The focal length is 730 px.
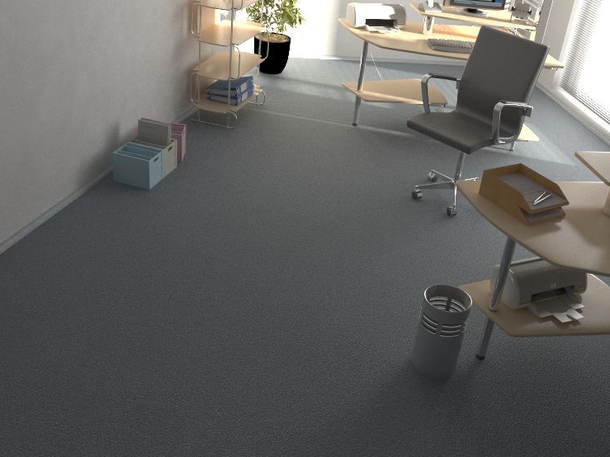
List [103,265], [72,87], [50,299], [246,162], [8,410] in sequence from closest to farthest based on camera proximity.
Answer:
[8,410]
[50,299]
[103,265]
[72,87]
[246,162]

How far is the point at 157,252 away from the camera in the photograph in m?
3.92

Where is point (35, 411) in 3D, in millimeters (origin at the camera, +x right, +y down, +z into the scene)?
(-1045, 711, 2876)

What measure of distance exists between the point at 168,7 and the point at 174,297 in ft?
7.52

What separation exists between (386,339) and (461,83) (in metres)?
2.03

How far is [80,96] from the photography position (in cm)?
420

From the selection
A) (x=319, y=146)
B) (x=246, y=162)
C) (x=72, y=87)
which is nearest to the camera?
(x=72, y=87)

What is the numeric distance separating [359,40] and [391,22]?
164 cm

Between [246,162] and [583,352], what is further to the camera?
[246,162]

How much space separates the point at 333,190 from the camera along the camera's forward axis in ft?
15.6

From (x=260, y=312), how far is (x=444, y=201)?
1.75 m

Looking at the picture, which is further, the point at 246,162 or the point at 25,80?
the point at 246,162

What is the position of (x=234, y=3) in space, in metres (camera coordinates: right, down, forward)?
(-0.49, -1.58, 5.16)

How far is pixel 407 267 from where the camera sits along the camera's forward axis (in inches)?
158

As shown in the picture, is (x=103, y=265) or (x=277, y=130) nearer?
(x=103, y=265)

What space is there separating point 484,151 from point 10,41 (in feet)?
11.3

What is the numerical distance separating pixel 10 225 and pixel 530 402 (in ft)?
8.92

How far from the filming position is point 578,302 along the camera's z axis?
131 inches

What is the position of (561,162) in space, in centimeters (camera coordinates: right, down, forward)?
(195, -51, 551)

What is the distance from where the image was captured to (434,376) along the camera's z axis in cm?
324

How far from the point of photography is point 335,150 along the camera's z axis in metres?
5.31

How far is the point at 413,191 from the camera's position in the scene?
15.5ft

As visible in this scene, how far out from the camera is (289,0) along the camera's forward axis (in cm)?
640
